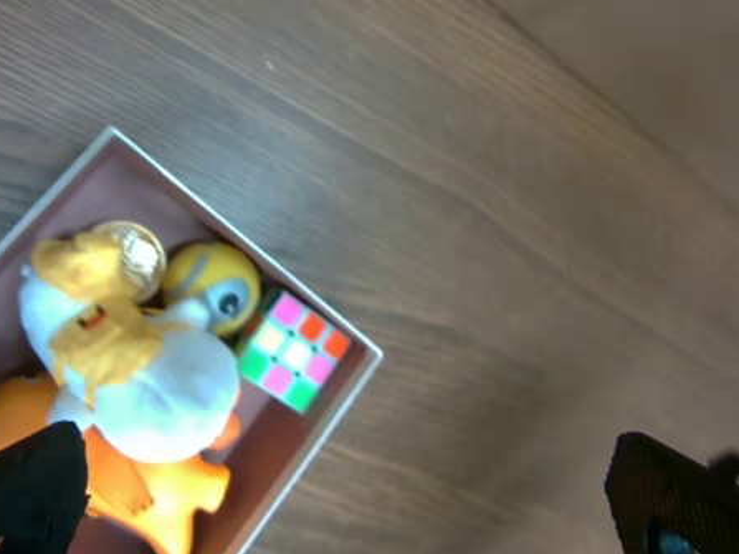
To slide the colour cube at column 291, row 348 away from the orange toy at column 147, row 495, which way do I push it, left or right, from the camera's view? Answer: right
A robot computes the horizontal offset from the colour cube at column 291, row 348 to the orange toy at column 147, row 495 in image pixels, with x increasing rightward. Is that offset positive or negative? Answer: negative
